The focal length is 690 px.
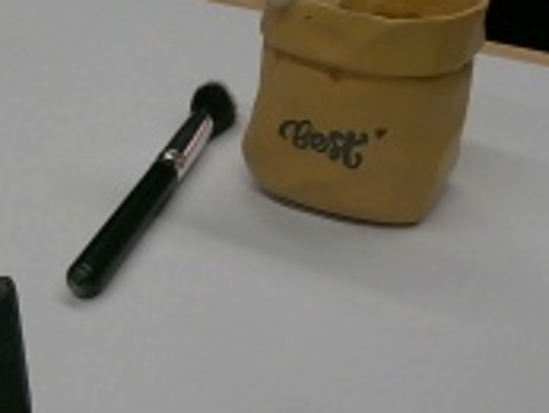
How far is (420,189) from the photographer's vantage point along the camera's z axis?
9.78 inches

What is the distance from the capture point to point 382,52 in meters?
0.222

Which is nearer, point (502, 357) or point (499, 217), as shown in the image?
point (502, 357)

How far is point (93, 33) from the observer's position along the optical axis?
1.477 feet

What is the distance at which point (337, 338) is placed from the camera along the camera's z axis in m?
0.205

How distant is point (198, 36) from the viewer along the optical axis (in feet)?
1.482

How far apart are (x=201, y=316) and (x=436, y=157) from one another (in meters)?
0.100

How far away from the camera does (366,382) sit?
18.8cm

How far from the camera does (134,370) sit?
0.629 ft

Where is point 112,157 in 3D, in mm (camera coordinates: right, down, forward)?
(-70, -21, 305)

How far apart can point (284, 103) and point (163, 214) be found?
6.2cm

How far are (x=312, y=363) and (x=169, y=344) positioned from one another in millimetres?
42

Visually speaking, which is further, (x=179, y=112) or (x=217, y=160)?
(x=179, y=112)

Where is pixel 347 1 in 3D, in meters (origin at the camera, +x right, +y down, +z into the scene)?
(0.029, -0.079, 0.279)

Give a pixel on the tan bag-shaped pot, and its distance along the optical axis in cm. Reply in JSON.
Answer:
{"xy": [360, 100], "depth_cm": 23.2}

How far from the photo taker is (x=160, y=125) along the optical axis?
1.098 ft

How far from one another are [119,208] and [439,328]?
119 millimetres

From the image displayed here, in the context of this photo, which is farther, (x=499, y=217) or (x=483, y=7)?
(x=499, y=217)
